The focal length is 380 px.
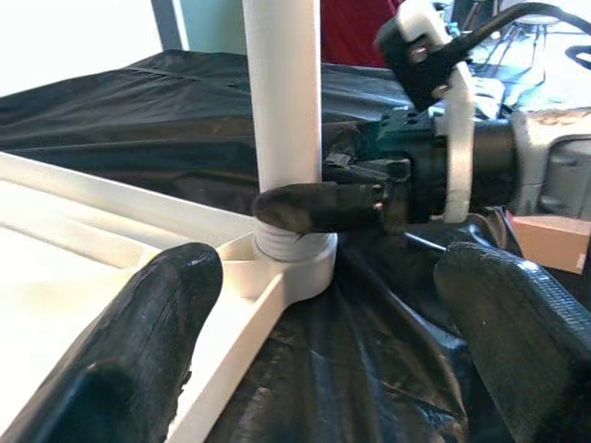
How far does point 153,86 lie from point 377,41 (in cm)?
60.2

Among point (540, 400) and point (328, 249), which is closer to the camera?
point (540, 400)

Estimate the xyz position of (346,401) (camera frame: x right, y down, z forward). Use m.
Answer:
(0.024, 0.094, 0.194)

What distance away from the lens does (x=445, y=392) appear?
0.642ft

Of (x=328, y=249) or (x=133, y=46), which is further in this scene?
(x=133, y=46)

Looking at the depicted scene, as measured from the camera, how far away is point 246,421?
190 millimetres

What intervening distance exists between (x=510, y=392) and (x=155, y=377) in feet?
0.220

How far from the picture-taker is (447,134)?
0.620 feet

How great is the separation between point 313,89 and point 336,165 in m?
0.046

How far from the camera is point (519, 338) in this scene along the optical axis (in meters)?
0.070

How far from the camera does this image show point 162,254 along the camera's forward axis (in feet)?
0.276

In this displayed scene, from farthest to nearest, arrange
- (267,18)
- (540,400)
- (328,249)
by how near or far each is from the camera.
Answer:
(328,249)
(267,18)
(540,400)

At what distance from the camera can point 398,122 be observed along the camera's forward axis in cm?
20.7

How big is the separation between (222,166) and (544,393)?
1.231 feet

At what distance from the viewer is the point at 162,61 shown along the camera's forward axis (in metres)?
0.811

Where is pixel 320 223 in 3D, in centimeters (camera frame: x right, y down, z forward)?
(1.1, 0.2, 19.5)

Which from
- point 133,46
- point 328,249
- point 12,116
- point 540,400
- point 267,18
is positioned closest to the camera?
point 540,400

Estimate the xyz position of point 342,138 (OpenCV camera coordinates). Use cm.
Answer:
(2.6, -4.9, 22.8)

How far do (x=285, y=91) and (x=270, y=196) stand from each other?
0.053 meters

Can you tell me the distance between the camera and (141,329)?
0.063 meters

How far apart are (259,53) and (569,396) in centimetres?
15.7

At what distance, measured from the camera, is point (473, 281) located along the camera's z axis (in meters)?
0.086

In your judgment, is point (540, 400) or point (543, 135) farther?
point (543, 135)
